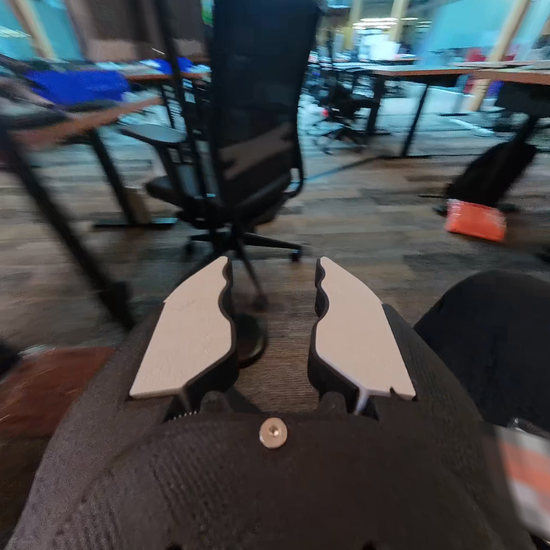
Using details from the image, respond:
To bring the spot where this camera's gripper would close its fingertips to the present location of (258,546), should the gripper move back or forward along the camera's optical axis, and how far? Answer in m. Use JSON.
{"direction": "back", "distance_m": 0.108}

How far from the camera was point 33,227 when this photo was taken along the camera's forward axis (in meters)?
1.601

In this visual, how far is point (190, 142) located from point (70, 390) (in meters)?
0.827

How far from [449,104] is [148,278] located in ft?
21.248

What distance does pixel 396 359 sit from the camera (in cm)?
7.0

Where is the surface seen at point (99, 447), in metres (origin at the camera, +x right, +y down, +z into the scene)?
(-0.038, 0.038, 0.051)

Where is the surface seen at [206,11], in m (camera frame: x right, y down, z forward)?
(-0.132, -0.508, 0.445)

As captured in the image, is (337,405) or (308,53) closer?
(337,405)

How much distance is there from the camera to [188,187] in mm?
802

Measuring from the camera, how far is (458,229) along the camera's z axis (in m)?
1.428

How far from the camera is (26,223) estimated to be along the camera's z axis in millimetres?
1652

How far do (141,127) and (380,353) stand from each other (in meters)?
0.848

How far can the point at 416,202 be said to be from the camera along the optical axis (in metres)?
1.770

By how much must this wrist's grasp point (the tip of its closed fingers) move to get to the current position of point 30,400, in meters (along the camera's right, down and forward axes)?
(-0.743, 0.390, 0.557)

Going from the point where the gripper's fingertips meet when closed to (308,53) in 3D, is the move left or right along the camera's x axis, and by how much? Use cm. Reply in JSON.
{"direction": "right", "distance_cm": 10.2}

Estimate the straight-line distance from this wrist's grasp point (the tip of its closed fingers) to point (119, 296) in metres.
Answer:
0.808

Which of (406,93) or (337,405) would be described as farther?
(406,93)

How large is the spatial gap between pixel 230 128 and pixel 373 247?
1057mm

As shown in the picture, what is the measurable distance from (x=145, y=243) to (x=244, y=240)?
720mm

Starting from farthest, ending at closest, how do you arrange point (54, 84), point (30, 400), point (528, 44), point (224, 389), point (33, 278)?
point (528, 44) > point (33, 278) > point (54, 84) > point (30, 400) > point (224, 389)

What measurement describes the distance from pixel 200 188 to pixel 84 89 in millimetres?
723

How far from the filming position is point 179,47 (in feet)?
1.381

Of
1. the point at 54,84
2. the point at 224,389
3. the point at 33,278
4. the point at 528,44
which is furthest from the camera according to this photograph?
the point at 528,44

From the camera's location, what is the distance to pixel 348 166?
7.817 ft

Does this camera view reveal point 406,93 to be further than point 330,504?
Yes

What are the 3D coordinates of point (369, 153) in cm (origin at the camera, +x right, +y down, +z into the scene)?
(109.4, -139.8, 266.6)

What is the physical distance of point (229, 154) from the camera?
676 millimetres
